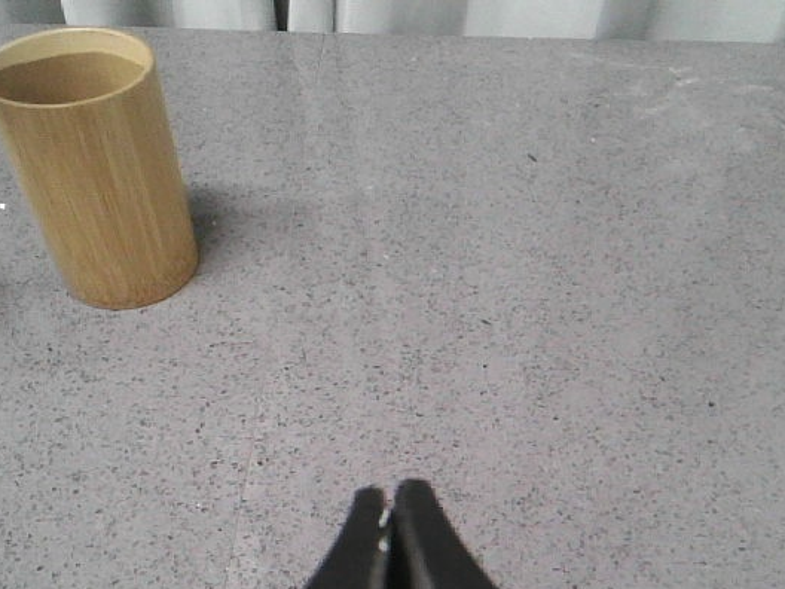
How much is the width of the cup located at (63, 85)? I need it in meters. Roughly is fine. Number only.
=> 0.08
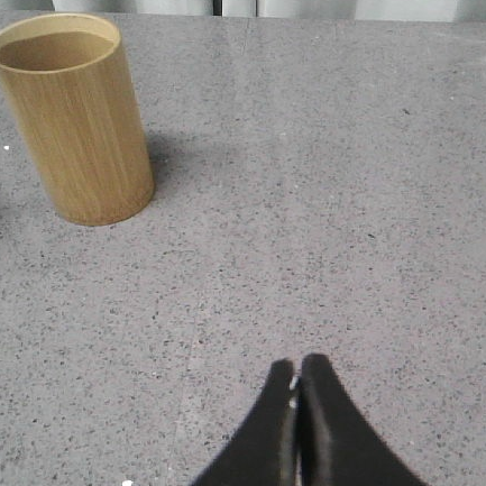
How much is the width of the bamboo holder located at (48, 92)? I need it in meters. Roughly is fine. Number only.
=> 0.08
